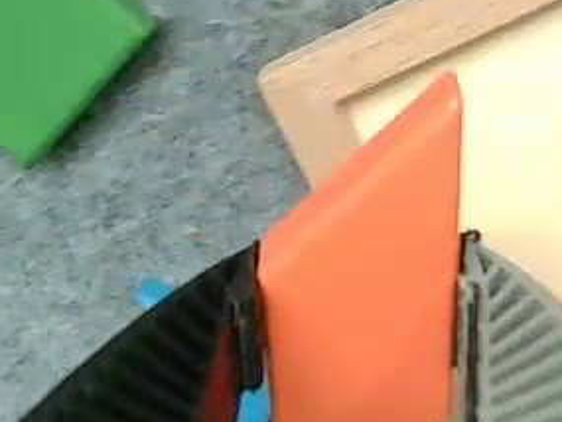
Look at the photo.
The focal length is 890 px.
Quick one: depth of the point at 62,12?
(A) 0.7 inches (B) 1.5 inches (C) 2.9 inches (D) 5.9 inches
D
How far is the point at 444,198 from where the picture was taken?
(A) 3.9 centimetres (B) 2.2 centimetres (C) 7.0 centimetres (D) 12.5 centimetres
D
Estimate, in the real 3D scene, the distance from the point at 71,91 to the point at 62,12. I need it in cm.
1.4 centimetres
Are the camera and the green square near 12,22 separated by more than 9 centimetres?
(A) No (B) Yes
B
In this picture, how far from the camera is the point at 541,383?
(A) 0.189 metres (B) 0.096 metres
B
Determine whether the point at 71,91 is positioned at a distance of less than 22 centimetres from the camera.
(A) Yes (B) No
A
